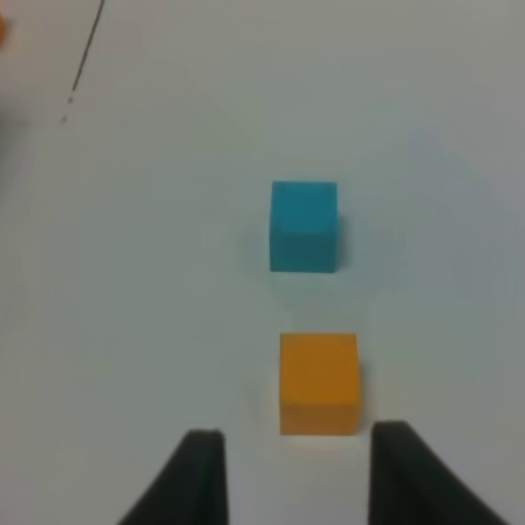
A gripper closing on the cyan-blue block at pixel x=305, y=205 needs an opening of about 1.5 inches.
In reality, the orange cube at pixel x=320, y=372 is 1.5 inches wide.
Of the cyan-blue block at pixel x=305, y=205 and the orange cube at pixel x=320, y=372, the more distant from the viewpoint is the cyan-blue block.
